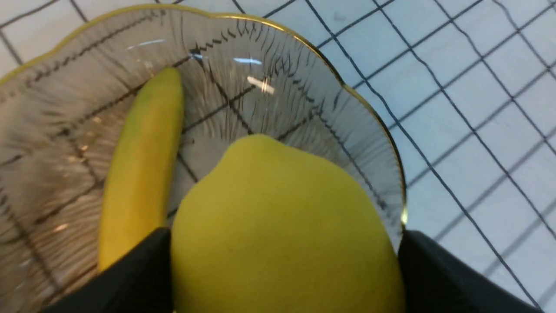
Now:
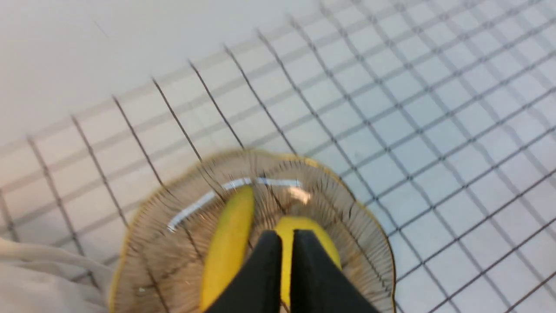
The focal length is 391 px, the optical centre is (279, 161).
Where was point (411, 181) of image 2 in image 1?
[412, 52]
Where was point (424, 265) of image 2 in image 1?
[432, 170]
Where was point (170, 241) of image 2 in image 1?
[44, 164]
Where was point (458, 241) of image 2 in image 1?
[476, 134]
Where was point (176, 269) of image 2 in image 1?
[58, 207]
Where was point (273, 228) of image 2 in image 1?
[217, 132]
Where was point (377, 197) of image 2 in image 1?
[367, 78]
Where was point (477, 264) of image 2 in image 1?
[499, 164]
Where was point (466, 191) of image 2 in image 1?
[485, 65]
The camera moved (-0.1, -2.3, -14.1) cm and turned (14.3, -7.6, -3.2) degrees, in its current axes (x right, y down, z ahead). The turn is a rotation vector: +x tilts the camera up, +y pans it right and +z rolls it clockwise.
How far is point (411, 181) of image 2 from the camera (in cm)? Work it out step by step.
In image 1: (412, 52)
Lens distortion: small
Without the rotation = (412, 52) rotated by (-14.3, 7.6, 3.2) degrees = (470, 158)
Parallax in x = 470 − 411 = 59 px
Pixels from centre = 470 − 279 = 191 px
Depth = (focal length × move right − pixels from centre × move ahead) ÷ parallax = (391 × (-0.1) − 191 × (-14.1)) ÷ 59 = (-39.1 − (-2693.1)) ÷ 59 = 2654 ÷ 59 = 45.0 cm
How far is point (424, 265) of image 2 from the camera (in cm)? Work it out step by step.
In image 1: (432, 170)
Lens distortion: small
Without the rotation = (432, 170) rotated by (-14.3, 7.6, 3.2) degrees = (500, 286)
Parallax in x = 500 − 424 = 76 px
Pixels from centre = 500 − 279 = 221 px
Depth = (focal length × move right − pixels from centre × move ahead) ÷ parallax = (391 × (-0.1) − 221 × (-14.1)) ÷ 76 = (-39.1 − (-3116.1)) ÷ 76 = 3077 ÷ 76 = 40.5 cm
